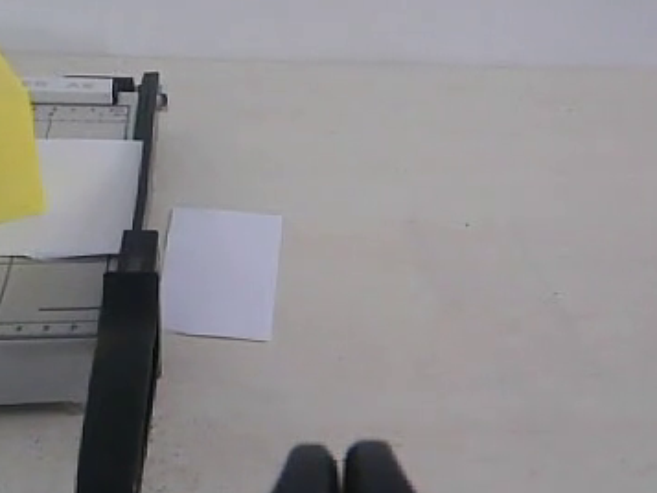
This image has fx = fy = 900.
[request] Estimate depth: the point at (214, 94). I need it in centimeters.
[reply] 62.2
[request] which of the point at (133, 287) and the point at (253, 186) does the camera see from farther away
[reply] point at (253, 186)
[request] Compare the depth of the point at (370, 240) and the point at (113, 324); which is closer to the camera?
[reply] point at (113, 324)
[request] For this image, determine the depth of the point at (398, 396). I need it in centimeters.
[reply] 39.0
